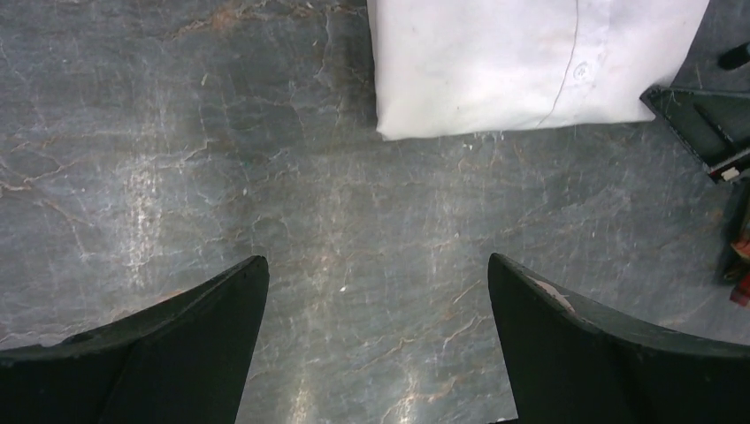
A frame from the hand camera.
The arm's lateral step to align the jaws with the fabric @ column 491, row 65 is 7.2cm to the right.
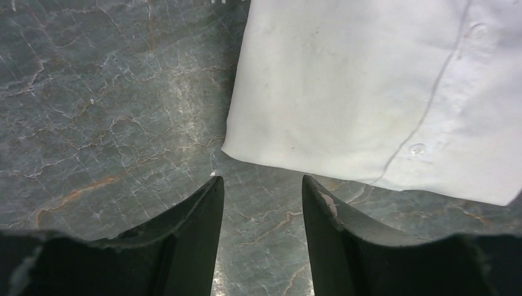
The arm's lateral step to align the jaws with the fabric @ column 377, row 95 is 7.8cm to the right.
